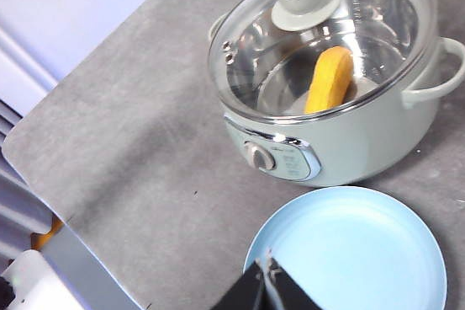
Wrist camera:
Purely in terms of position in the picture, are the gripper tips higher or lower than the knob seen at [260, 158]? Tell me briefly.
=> The gripper tips are lower in the picture.
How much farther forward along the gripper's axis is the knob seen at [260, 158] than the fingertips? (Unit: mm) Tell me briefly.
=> Approximately 269 mm.
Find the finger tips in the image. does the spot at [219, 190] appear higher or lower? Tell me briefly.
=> The spot at [219, 190] is higher in the image.
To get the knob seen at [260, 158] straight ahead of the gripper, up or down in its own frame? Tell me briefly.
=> Shift down.
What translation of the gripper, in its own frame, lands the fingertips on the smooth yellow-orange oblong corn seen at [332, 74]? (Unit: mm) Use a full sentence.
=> The move is 74 mm right, 46 mm up and 323 mm forward.
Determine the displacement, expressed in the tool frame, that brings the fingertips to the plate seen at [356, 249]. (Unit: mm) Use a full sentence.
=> The gripper should go 96 mm right, 124 mm down and 234 mm forward.
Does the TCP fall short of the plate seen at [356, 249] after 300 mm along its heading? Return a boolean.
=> false
